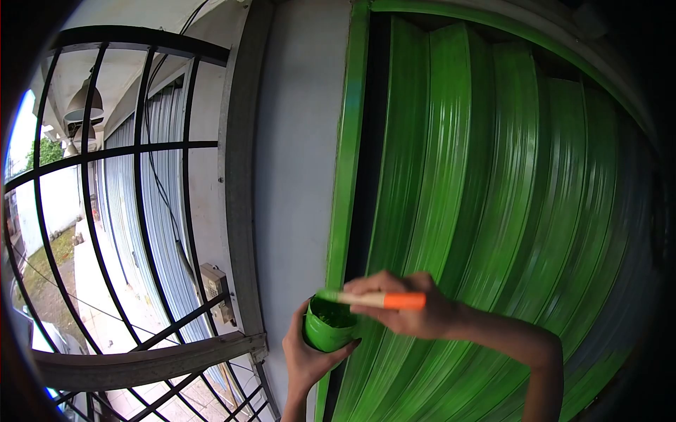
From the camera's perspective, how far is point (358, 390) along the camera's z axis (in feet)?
2.235

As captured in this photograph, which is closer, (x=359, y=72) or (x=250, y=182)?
(x=359, y=72)

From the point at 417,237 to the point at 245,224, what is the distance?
402 mm

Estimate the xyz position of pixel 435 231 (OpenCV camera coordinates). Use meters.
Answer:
(0.210, 0.027, 0.423)

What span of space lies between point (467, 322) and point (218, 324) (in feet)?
2.614

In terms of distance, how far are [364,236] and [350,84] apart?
1.015ft

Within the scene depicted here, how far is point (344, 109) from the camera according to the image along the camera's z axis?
361mm

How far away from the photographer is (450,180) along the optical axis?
0.379m

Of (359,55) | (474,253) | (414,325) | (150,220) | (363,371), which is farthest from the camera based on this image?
(150,220)

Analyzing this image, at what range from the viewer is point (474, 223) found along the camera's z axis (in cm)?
41.0

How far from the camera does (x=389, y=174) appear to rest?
1.362ft

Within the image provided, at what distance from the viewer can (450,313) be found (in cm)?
19.4

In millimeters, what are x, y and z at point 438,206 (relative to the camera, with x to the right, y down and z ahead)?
(212, -25, 412)

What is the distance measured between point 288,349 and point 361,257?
267mm

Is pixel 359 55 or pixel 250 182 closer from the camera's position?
pixel 359 55

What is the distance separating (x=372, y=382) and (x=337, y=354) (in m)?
0.584

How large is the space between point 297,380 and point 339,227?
289 millimetres

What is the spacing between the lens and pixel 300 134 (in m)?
0.415

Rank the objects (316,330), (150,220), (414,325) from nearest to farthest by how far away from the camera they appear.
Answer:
(414,325) → (316,330) → (150,220)

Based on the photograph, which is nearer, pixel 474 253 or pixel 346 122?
pixel 346 122

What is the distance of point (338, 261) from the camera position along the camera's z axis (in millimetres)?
442

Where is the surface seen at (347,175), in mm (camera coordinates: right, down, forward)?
(22, -79, 395)

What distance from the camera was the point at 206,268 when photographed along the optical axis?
0.647 meters
